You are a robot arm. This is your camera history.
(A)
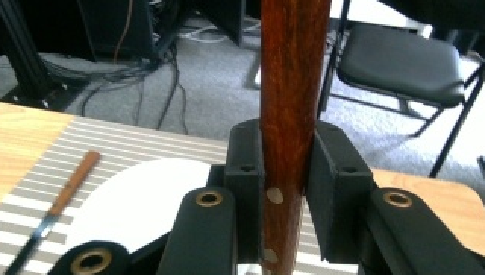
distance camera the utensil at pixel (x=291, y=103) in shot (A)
about 0.08 m
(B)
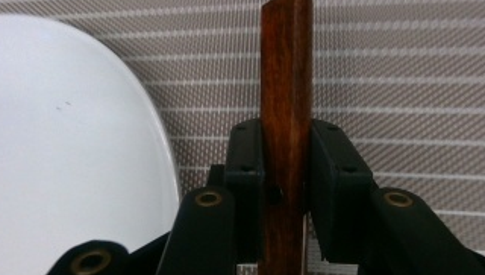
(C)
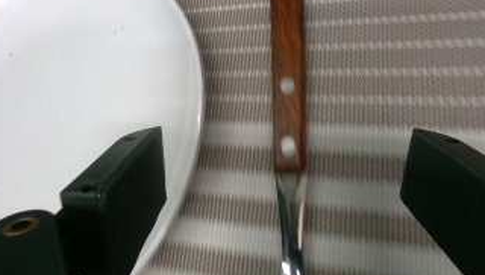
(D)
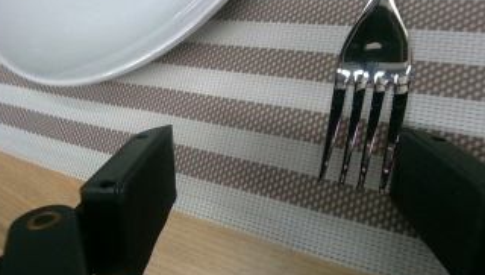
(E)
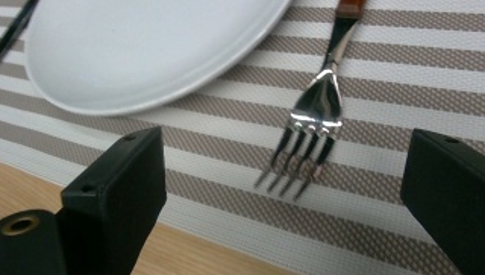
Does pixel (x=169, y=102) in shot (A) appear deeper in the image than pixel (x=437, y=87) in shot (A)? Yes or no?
yes
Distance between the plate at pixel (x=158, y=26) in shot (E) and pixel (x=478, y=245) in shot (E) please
about 0.21 m
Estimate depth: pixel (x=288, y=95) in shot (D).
about 0.12 m
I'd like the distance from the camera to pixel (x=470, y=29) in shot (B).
about 0.13 m
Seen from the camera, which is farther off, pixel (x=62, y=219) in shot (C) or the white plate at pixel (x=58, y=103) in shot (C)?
the white plate at pixel (x=58, y=103) in shot (C)
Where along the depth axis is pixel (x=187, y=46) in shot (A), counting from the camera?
about 1.91 m
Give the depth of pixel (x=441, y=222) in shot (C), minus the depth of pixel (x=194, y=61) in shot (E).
-0.11 m
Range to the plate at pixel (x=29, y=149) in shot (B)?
about 0.15 m
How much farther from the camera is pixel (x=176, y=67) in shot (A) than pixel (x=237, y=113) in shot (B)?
1.60 m
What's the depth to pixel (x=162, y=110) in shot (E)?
about 0.19 m
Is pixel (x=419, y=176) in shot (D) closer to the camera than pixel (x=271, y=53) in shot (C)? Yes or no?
yes
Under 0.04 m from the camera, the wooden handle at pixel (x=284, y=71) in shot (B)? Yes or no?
no
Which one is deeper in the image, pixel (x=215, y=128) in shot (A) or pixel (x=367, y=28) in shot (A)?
pixel (x=215, y=128) in shot (A)
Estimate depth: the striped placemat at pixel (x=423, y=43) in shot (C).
about 0.14 m
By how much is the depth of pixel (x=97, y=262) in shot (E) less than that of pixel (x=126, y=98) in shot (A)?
1.46 m
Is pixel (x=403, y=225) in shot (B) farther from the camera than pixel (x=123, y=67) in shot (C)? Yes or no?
no
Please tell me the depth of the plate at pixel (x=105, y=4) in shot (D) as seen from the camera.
about 0.17 m
